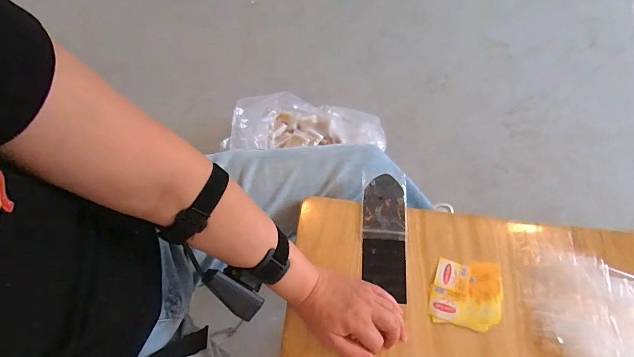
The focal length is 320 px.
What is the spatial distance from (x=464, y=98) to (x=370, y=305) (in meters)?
0.94

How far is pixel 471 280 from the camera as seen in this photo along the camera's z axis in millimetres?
436

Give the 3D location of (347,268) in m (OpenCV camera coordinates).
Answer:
(0.042, 0.124, 0.443)

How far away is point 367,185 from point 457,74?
839mm

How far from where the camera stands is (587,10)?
3.998 ft

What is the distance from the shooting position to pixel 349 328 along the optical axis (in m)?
0.37

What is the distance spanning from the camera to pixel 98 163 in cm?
22.6

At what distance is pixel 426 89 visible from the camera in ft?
3.70

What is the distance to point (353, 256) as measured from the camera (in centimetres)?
45.1

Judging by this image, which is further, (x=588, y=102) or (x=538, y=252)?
(x=588, y=102)

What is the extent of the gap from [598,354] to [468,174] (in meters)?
0.70

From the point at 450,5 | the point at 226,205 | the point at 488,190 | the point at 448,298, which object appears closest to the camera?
the point at 226,205

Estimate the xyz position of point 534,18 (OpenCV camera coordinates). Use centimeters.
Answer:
(82.5, -60.5, 122.8)

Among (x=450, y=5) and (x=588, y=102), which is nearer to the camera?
(x=588, y=102)

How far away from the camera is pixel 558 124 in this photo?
106.8 cm

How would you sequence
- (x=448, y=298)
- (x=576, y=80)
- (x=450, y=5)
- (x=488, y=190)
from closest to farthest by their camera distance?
(x=448, y=298), (x=488, y=190), (x=576, y=80), (x=450, y=5)

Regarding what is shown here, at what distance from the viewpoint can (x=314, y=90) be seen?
3.840ft

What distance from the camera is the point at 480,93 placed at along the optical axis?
3.661 ft

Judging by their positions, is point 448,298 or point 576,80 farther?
point 576,80

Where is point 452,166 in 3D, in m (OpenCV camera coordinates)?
(0.435, -0.039, 1.038)

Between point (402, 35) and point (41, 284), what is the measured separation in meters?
1.36

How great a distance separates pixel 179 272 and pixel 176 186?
182mm

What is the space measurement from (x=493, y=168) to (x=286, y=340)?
34.94 inches
